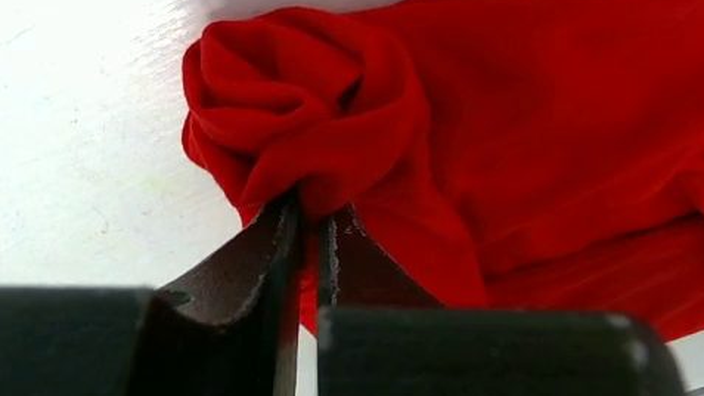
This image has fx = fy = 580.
Input: to reach the red cloth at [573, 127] do the jaws go right? Return a boolean.
Output: True
